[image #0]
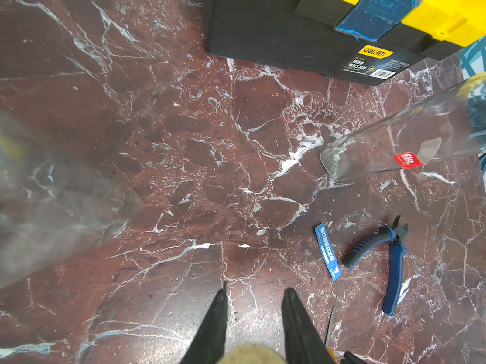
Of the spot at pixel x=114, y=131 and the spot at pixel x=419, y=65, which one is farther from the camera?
the spot at pixel x=419, y=65
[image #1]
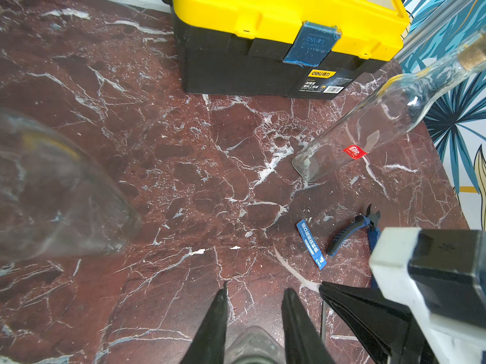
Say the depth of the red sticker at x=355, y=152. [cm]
~26.8 cm
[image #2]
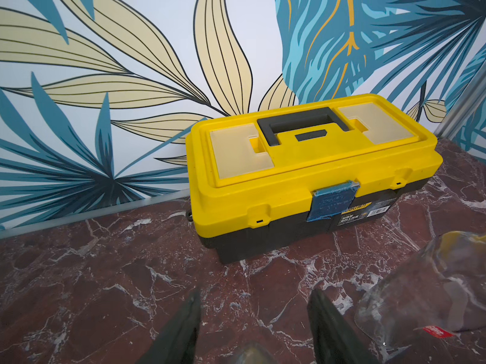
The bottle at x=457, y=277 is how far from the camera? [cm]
~15.2 cm
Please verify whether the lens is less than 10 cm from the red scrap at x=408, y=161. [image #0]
no
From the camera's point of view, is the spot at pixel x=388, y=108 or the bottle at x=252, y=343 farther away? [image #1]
the bottle at x=252, y=343
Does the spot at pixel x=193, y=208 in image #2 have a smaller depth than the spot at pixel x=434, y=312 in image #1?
no
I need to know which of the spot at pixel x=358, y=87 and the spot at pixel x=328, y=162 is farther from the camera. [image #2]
the spot at pixel x=358, y=87
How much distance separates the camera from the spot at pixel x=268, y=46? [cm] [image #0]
~26.3 cm
